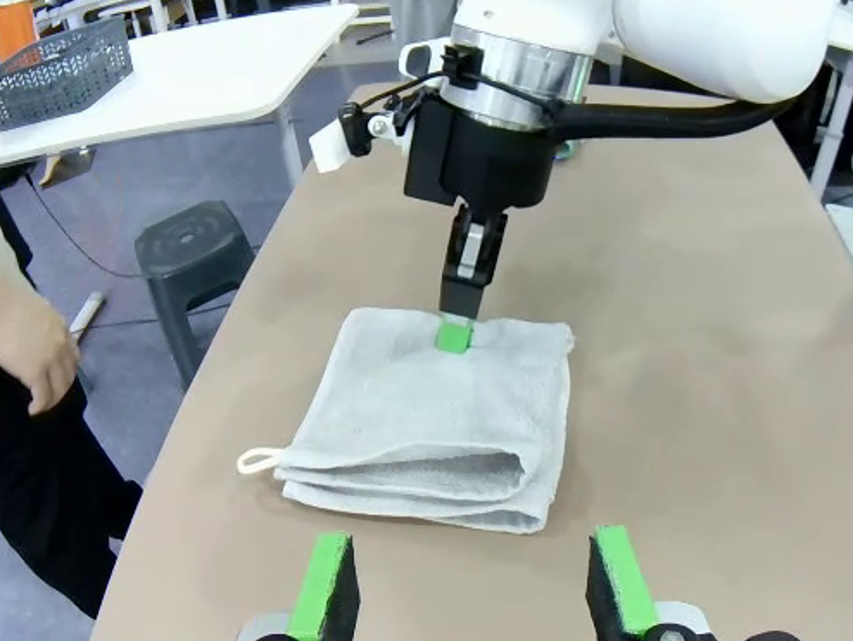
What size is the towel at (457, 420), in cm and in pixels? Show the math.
Actual size ~ 18.6 cm
Edge pixels: (310, 407), (565, 431)
Size in pixels = sqrt((565 - 310)**2 + (431 - 407)**2) = 256 px
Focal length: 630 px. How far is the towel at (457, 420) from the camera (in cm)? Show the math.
Depth = focal length * actual size / size in pixels = 630 * 18.6 / 256 = 45.8 cm
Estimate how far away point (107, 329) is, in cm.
187.8
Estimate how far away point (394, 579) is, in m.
0.37
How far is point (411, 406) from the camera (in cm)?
45.2
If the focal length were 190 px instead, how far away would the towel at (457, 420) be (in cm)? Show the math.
Depth = focal length * actual size / size in pixels = 190 * 18.6 / 256 = 13.8 cm
